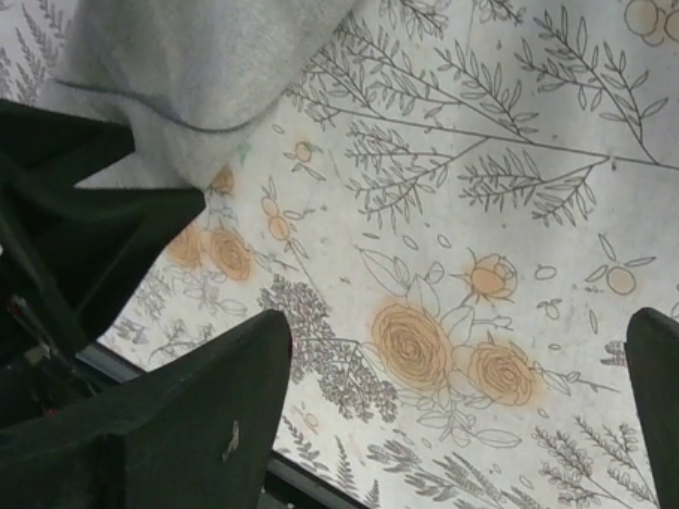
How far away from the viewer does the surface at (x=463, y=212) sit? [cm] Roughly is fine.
22 cm
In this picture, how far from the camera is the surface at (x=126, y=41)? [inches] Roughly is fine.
11 in
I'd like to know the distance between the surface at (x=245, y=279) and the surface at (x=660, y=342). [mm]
229 mm
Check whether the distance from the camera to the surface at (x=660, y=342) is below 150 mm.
Yep
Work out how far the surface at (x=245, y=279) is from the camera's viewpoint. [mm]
319 mm
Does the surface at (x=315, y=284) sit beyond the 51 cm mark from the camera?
Nope
